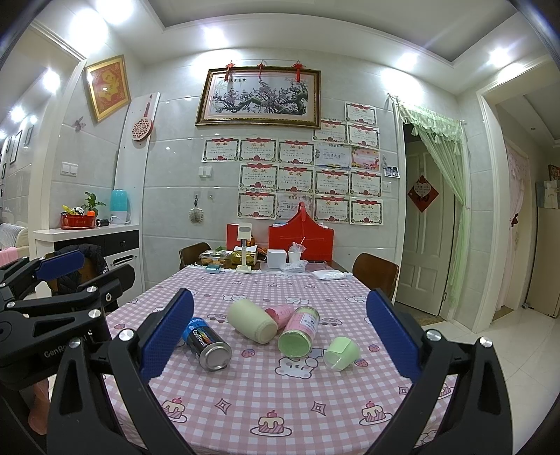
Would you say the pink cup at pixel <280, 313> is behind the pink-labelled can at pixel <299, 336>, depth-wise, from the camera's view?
yes
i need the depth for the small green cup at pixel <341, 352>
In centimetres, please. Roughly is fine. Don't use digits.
thirty-two centimetres
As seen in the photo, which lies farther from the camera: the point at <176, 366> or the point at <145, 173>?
the point at <145, 173>
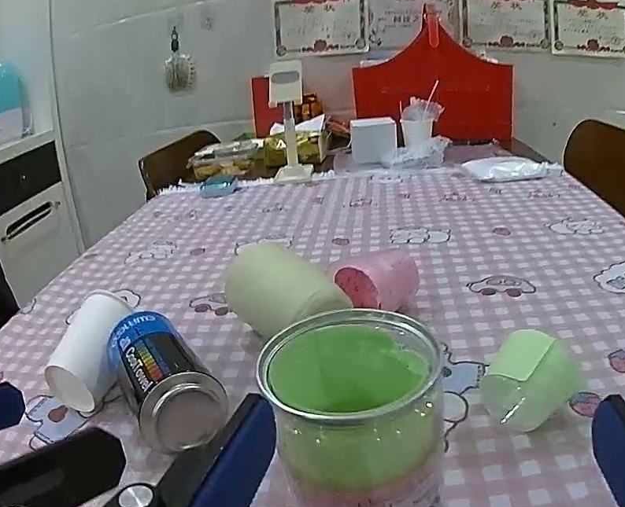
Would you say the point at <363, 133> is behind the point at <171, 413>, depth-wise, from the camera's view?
yes
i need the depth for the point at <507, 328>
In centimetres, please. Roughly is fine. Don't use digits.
forty centimetres
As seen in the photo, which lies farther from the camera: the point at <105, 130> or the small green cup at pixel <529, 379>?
the point at <105, 130>
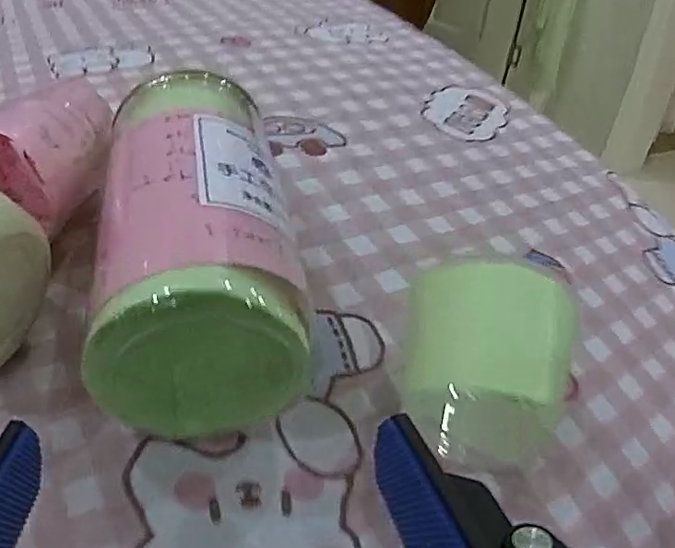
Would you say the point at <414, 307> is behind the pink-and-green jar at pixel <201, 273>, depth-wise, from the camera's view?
yes
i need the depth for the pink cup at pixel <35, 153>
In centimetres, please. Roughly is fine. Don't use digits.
nineteen centimetres
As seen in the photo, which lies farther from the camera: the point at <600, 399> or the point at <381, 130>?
the point at <381, 130>
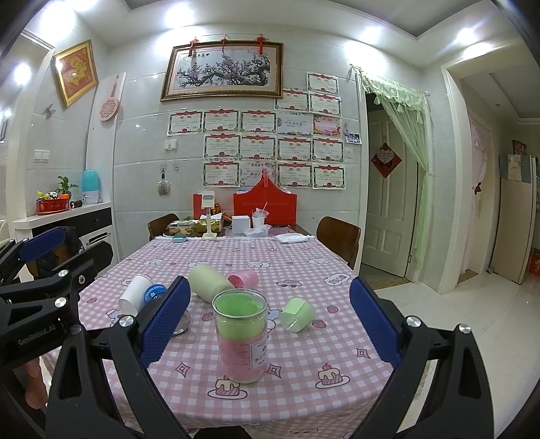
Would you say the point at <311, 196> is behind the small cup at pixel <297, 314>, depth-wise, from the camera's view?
yes
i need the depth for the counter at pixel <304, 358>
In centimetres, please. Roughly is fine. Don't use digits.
twenty-eight centimetres
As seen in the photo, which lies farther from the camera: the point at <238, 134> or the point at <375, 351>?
the point at <238, 134>
